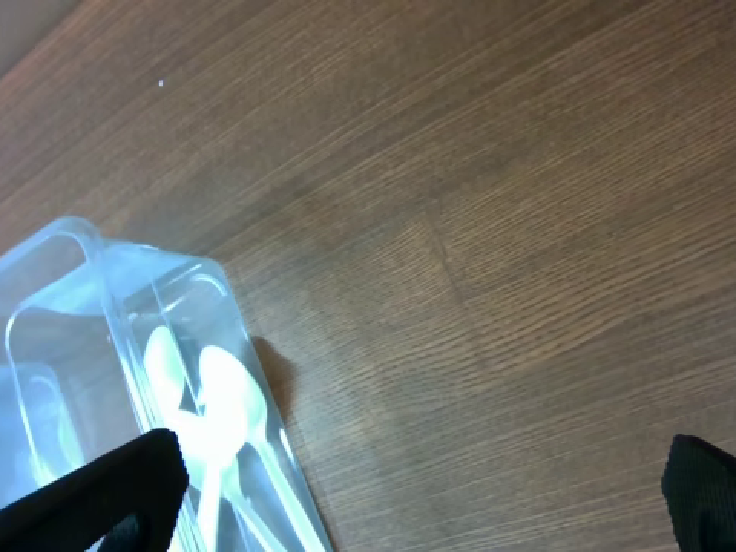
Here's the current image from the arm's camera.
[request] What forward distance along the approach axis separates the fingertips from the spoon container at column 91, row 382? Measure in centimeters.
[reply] 22.0
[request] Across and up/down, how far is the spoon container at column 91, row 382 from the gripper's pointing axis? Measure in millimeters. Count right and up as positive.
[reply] [-243, -149]
